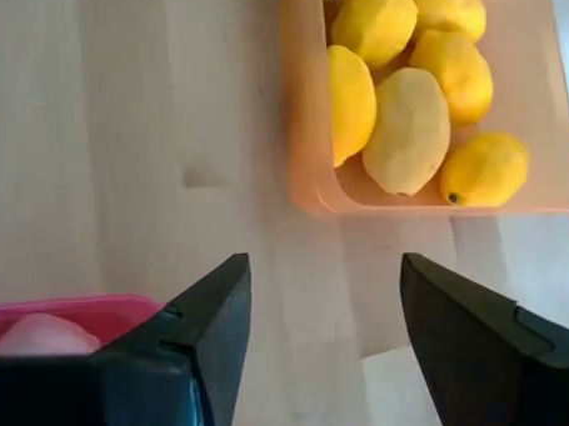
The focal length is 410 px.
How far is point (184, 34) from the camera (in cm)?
24.8
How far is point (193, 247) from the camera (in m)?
0.23
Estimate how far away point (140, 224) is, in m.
0.22
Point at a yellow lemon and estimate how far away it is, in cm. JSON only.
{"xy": [445, 55], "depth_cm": 27.0}
